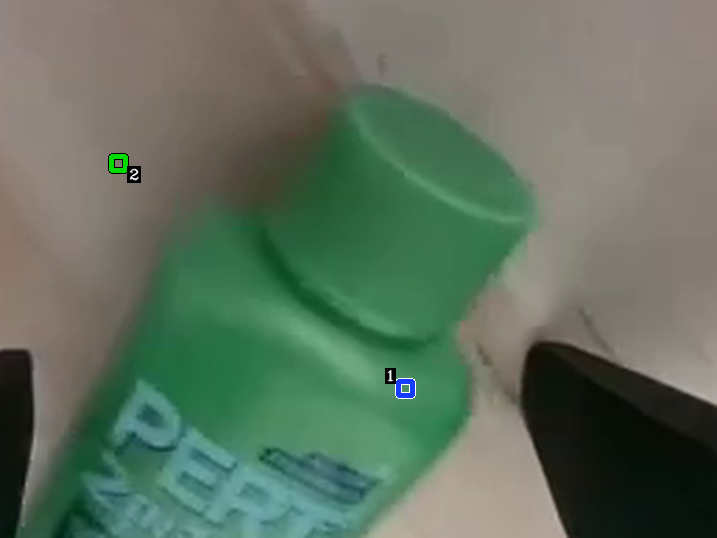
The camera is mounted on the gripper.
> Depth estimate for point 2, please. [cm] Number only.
9.6
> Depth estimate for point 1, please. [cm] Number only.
8.6
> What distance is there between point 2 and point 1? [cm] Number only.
3.9
